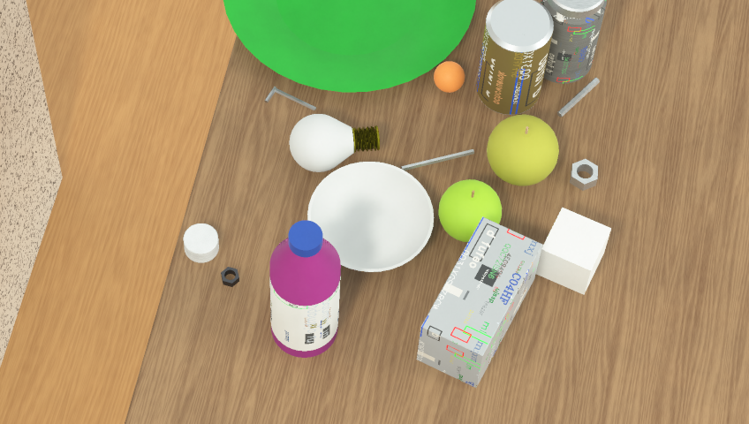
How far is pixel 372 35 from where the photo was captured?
2.021 meters

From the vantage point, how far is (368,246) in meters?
1.900

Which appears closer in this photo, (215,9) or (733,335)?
(733,335)

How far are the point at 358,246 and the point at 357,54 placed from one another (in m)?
0.224

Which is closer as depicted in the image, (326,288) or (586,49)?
(326,288)

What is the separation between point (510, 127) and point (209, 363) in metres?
0.372

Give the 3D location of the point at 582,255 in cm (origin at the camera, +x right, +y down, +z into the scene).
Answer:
(19.7, 4.1, 185.0)

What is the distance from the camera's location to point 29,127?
2602mm

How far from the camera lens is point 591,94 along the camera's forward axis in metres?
2.001

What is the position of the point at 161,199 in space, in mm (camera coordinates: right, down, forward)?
(-310, -19, 2836)

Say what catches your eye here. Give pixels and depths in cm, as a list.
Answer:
- bulb (329, 141): 190.0 cm
- ball (449, 77): 197.0 cm

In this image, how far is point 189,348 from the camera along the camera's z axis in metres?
1.844

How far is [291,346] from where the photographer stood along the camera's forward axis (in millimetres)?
1828

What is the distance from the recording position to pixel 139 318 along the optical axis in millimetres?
2742

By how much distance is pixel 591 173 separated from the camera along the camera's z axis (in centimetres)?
194.9

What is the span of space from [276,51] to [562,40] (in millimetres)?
293

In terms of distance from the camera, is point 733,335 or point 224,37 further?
point 224,37

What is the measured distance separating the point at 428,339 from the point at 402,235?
14.6 centimetres
